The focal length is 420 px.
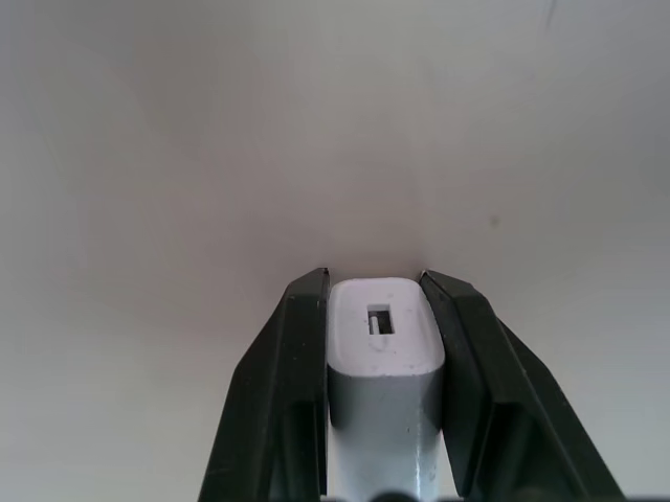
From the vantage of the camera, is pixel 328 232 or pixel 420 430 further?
pixel 328 232

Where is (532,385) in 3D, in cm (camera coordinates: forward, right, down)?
(6.2, 3.0, 2.0)

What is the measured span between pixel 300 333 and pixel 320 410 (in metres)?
0.01

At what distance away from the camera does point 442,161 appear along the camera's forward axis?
94mm

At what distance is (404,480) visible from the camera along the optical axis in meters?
0.08

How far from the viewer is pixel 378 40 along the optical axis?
0.08 metres

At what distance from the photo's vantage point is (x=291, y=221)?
0.10 metres

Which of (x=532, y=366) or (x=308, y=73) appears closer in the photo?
(x=532, y=366)

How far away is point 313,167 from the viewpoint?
0.09m

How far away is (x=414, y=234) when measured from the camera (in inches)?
4.00

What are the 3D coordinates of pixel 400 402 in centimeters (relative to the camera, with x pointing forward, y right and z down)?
(7.2, 1.1, 2.6)

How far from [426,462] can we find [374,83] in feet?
0.25

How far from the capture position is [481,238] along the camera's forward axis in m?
0.10

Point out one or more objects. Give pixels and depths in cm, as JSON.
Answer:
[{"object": "white charger", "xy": [384, 334], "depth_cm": 8.0}]

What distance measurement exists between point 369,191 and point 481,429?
0.06 m

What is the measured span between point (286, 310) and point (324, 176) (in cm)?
3.4

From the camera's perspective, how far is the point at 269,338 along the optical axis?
0.239 feet
